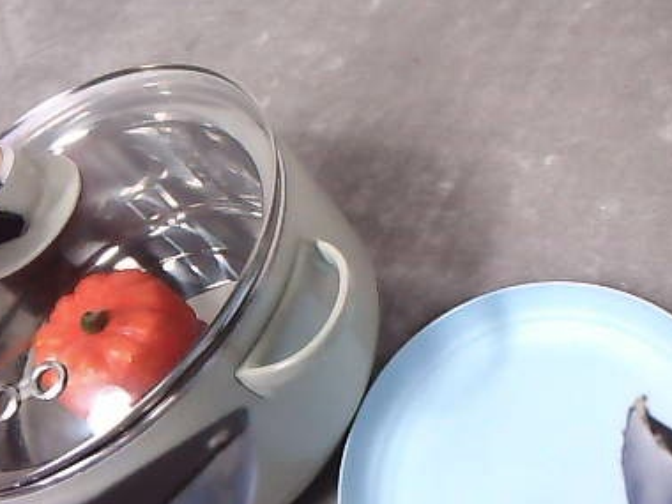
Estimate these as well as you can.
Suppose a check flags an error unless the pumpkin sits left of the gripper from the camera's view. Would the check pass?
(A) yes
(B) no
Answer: (A) yes
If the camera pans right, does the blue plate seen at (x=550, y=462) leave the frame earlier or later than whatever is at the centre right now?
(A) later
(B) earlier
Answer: (A) later
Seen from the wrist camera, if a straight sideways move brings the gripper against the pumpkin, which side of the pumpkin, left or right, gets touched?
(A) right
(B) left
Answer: (A) right
